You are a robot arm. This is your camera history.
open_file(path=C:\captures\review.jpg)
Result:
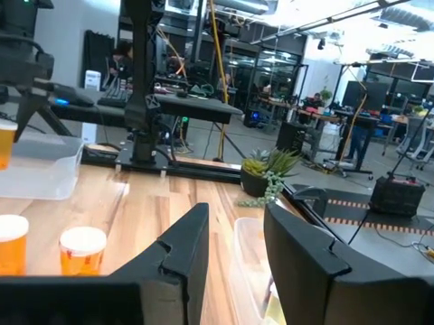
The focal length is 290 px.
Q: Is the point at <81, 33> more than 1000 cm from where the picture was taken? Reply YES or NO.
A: NO.
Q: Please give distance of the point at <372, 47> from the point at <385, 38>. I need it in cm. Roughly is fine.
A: 20
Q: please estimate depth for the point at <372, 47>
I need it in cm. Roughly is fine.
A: 481
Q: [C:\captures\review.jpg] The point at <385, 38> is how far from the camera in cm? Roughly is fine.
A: 472
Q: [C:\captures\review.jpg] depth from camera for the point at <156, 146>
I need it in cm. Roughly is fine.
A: 73
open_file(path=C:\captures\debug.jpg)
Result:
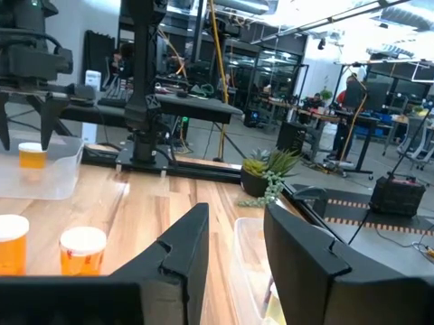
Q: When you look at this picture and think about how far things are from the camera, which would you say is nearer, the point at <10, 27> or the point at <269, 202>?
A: point at <10, 27>
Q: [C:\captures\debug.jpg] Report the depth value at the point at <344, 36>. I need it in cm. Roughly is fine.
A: 487
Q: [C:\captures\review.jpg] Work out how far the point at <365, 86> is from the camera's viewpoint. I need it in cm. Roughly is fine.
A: 397
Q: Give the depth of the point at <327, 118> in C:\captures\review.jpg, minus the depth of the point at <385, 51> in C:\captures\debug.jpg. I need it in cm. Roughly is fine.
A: -70
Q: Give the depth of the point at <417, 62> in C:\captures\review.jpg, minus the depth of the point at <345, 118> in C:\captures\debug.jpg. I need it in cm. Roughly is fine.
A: 67
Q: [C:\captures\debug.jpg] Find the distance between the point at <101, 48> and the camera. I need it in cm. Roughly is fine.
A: 477
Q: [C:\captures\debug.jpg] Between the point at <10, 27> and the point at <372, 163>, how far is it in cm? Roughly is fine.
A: 496
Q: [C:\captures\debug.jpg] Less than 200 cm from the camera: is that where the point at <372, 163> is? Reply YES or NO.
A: NO.
